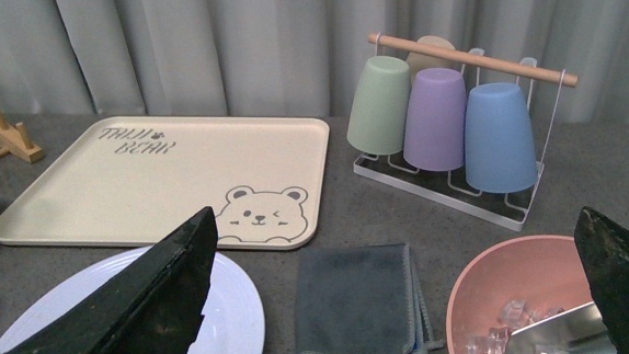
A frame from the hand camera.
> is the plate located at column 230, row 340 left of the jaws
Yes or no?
Yes
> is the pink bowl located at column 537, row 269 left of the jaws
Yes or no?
No
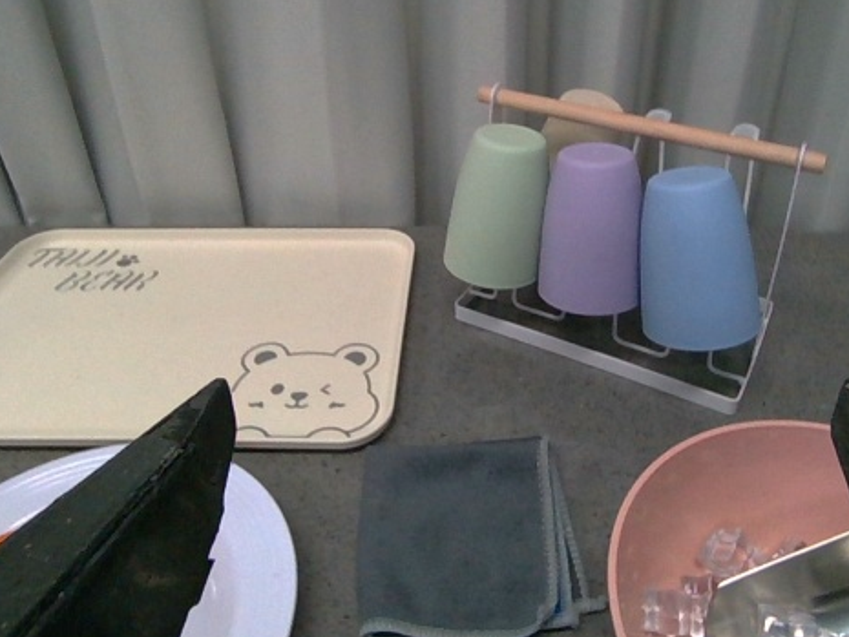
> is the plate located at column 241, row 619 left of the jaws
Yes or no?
Yes
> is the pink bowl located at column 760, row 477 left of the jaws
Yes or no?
No
